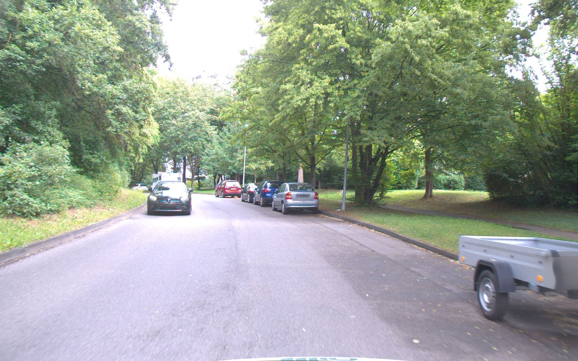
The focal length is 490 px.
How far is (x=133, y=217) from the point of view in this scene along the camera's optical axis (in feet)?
65.1

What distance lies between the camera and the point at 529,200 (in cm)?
2547

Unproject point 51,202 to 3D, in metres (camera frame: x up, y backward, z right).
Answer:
(-0.72, -14.76, -7.35)

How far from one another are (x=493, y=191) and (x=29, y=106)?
24.2m

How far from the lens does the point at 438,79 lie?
16869 mm

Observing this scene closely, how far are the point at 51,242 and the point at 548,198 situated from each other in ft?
76.3

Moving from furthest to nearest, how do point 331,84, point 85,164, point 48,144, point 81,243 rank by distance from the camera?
1. point 85,164
2. point 331,84
3. point 48,144
4. point 81,243

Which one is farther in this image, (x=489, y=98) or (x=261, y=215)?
(x=261, y=215)

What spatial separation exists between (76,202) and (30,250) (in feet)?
26.3

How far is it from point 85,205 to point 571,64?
21729mm

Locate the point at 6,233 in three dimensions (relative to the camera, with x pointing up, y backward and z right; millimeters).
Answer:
(-1121, -10133, -5980)

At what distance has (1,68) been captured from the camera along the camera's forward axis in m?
14.0

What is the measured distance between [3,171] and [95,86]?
6.60m

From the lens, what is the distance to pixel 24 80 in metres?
15.3

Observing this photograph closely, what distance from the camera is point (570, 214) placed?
20.2 meters

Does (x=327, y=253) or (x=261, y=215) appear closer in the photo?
(x=327, y=253)

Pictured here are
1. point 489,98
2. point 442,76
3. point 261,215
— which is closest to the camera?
point 442,76

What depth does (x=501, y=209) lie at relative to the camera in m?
24.5

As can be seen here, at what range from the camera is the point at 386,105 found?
75.6ft

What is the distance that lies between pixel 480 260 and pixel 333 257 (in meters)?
4.04

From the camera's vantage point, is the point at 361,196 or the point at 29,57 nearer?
the point at 29,57

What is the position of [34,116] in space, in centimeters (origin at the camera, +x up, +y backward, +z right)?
(195, -1620, -865)

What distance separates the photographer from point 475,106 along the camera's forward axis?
18454 mm
